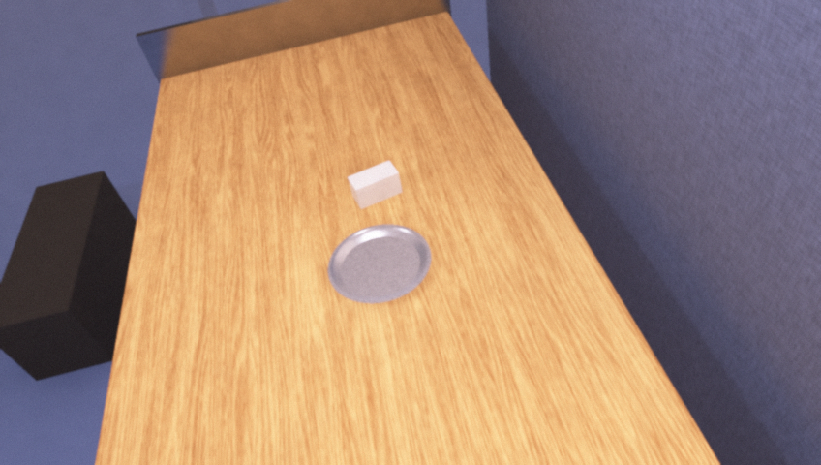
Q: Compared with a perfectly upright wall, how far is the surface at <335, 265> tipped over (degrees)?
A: 60
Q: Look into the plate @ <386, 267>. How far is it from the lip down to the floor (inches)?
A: 0.4
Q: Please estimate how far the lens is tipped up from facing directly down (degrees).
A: 45
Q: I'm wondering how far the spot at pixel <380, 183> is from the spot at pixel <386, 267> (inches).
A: 7.9
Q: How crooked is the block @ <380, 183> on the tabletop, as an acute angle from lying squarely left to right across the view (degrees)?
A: 25
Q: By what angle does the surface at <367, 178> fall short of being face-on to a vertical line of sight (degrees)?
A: 1
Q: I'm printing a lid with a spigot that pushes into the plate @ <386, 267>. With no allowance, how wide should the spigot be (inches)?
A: 7.4
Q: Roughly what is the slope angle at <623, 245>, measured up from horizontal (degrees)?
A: 90
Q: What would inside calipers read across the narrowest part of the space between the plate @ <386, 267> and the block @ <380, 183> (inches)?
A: 2.9
